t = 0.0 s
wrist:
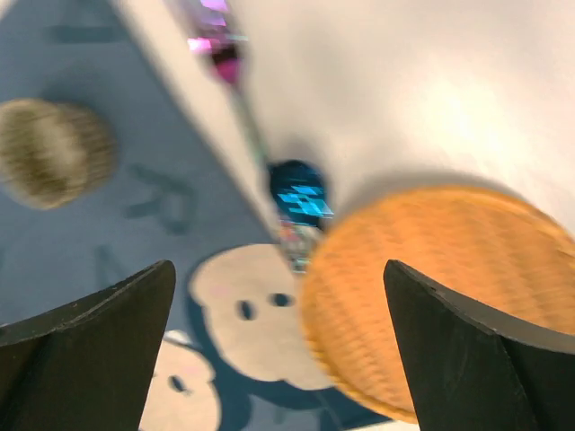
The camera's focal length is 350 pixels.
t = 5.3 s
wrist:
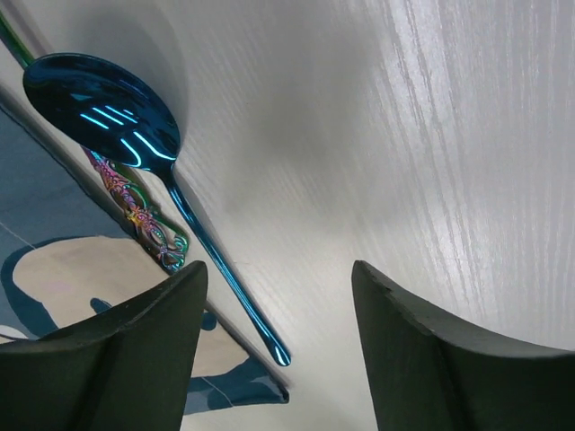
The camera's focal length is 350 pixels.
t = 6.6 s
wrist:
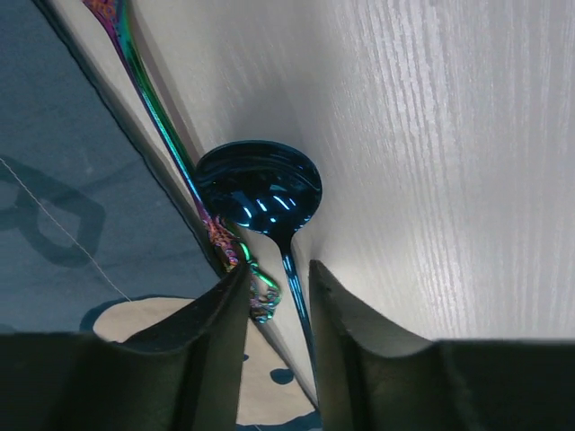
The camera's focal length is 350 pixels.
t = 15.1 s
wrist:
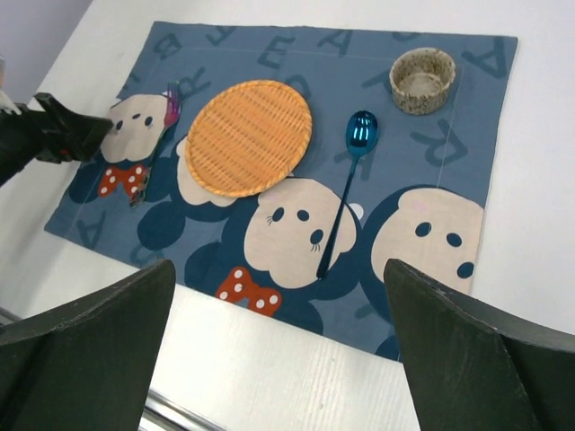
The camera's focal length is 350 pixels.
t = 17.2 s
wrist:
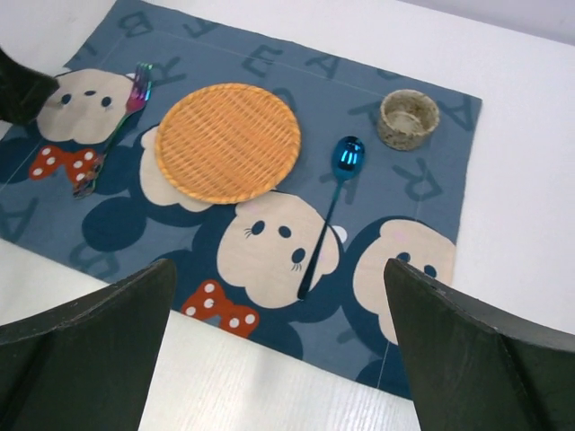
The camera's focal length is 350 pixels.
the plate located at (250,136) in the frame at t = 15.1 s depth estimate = 48 cm
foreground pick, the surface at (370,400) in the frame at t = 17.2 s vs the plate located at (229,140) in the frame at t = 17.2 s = the surface at (370,400) in the frame at t = 17.2 s
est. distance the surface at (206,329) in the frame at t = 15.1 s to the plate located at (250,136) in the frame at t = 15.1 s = 25 cm
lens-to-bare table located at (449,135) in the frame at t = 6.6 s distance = 11 cm
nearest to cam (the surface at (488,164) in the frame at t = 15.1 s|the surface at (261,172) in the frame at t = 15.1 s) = the surface at (488,164) in the frame at t = 15.1 s
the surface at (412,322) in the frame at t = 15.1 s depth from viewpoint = 12 cm
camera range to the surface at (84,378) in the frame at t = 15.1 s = 8 cm
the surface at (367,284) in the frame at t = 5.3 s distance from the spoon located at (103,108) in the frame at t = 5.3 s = 10 cm
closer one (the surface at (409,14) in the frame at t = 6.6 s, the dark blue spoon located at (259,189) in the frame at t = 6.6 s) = the surface at (409,14) in the frame at t = 6.6 s
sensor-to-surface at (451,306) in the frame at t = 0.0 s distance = 9 cm
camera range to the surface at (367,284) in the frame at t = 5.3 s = 12 cm
